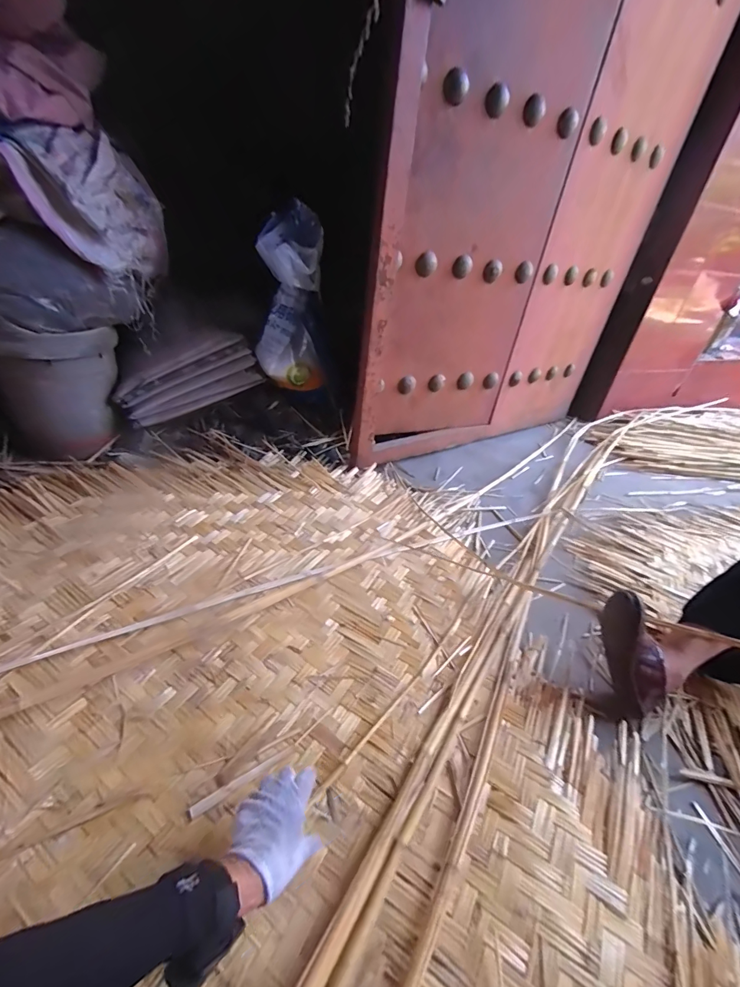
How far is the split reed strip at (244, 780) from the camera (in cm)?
57.4
